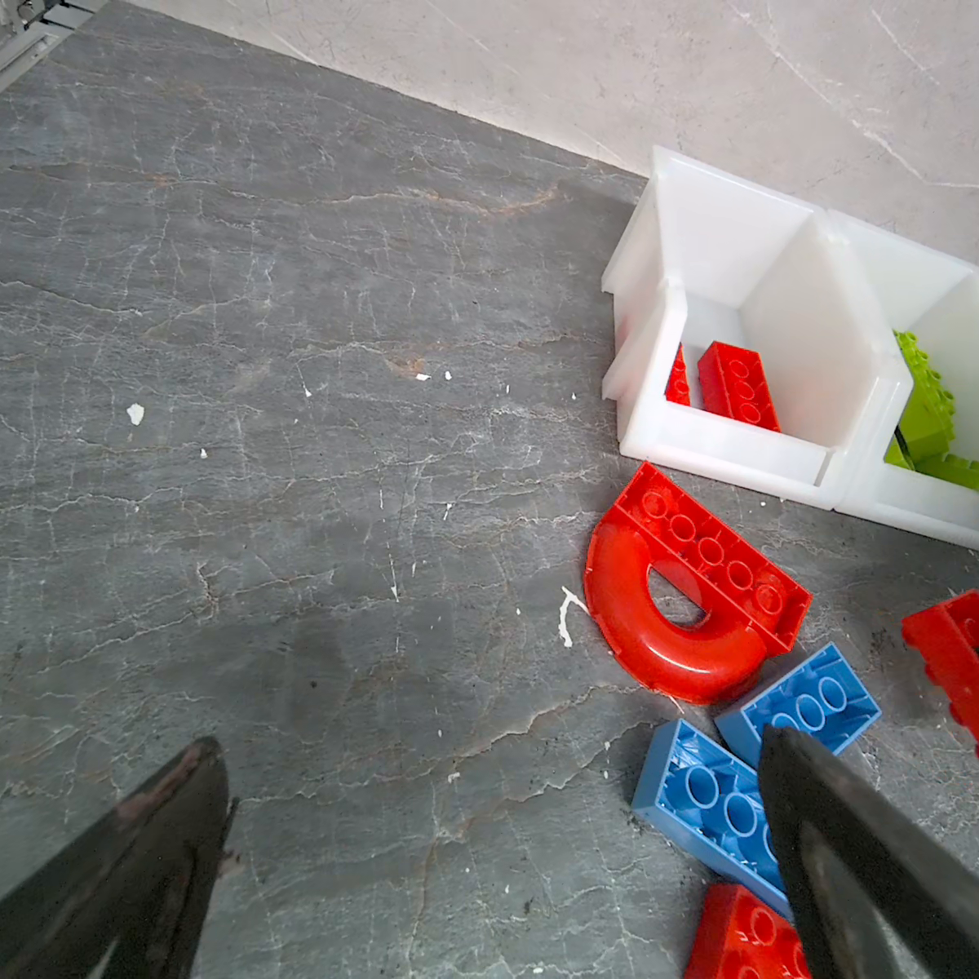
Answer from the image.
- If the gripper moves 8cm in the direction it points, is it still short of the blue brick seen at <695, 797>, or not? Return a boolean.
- False
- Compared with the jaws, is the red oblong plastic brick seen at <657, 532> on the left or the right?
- Right.
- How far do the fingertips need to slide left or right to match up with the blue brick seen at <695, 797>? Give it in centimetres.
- 7cm right.
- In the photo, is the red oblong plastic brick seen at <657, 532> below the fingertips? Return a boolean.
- False.
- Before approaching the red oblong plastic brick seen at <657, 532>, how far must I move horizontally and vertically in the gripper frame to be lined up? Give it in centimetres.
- 8cm right, then 6cm down.
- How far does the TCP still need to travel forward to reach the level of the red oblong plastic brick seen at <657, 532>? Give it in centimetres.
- 16cm.
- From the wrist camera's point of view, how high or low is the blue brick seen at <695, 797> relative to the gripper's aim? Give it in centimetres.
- 10cm down.
